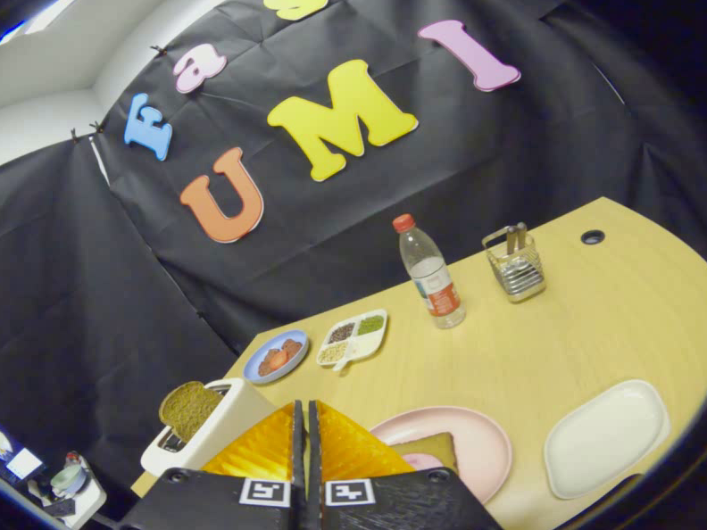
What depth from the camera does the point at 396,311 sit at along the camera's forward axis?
2.179 feet

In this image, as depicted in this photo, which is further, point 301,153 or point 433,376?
point 301,153

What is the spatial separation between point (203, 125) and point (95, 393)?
1169mm

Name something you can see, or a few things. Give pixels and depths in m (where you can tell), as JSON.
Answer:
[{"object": "white tray", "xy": [604, 437]}, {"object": "white toaster", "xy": [203, 443], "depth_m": 0.224}, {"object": "pink plate", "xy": [475, 449], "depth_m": 0.230}, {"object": "counter", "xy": [568, 341]}]

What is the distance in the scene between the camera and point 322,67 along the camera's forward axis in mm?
656

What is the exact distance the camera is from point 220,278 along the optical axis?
3.229 feet

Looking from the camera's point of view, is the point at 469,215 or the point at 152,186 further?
the point at 152,186

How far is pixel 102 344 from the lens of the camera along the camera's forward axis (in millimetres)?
690

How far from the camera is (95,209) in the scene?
0.807 metres

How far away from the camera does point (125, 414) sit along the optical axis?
2.092 feet

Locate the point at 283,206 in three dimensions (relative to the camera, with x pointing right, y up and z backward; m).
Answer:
(-0.218, 0.214, -0.876)

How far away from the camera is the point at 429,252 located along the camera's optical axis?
45.2cm

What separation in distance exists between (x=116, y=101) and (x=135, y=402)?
148.7cm

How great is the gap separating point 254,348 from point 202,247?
0.468m

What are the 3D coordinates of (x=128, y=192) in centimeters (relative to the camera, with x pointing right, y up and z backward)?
(-90.2, 35.9, -87.4)

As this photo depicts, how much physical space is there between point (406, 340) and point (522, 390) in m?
0.280

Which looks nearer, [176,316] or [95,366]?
[95,366]

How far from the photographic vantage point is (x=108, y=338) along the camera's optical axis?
717mm
